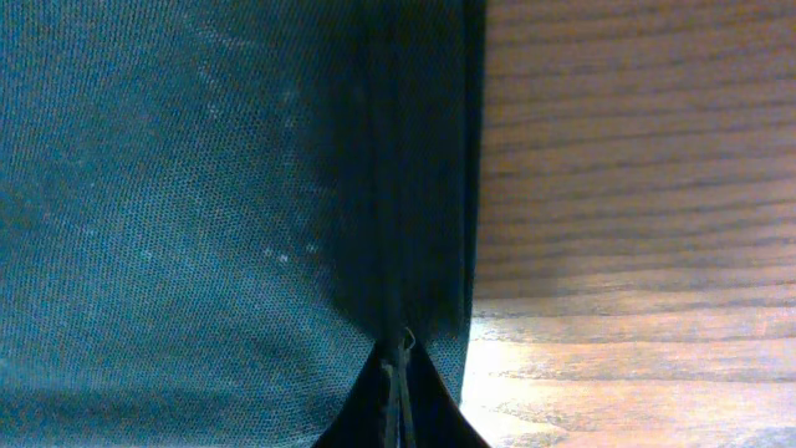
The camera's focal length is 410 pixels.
- in-plane offset from the gripper axis to the black fabric at (197,166): Left 4cm and up 4cm.
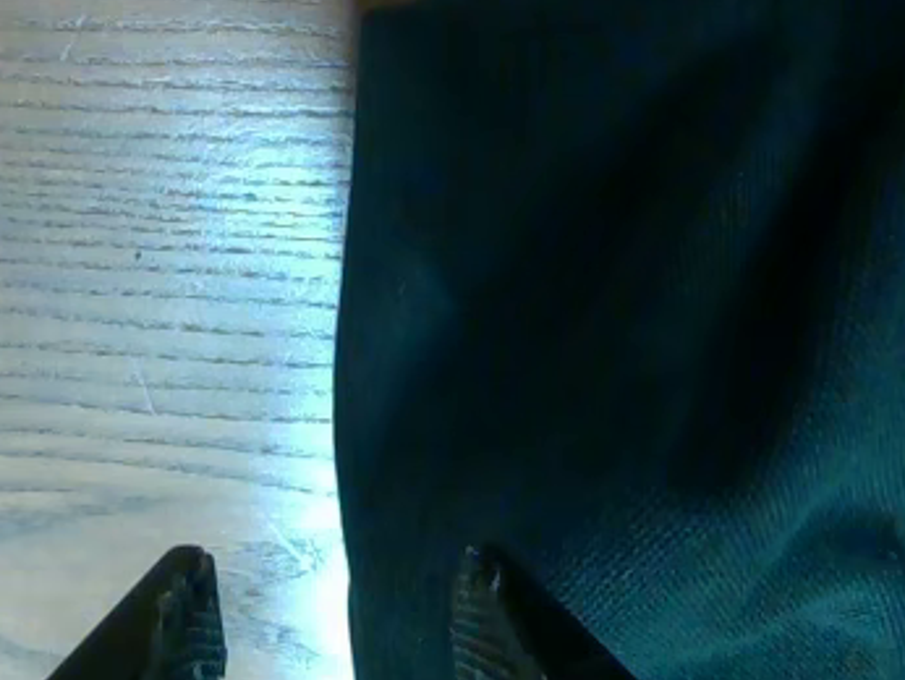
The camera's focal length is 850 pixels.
- in-plane offset from the gripper axis to the black garment at (754,317): Right 5cm and up 2cm.
